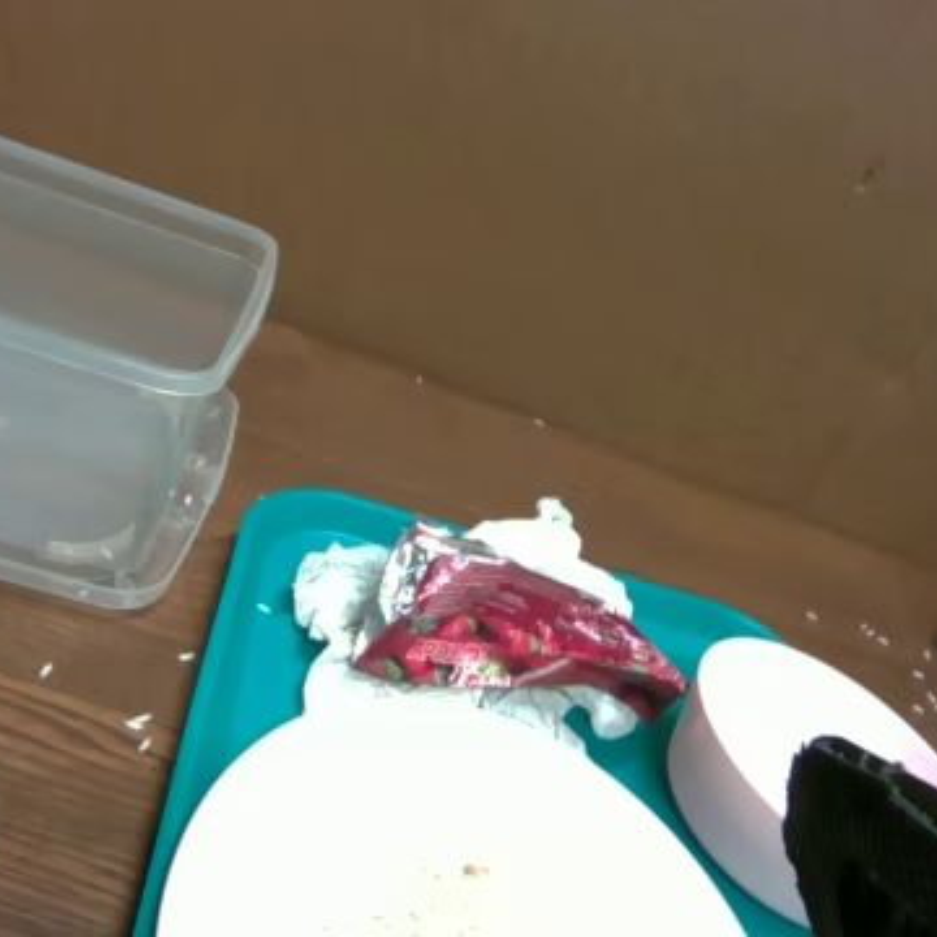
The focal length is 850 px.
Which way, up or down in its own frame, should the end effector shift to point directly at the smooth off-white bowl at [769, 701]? down
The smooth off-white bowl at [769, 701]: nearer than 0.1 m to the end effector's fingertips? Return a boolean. false
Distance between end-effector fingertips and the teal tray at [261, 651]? roughly 0.244 m
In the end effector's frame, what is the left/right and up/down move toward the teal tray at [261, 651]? left by 0.050 m, then down by 0.137 m
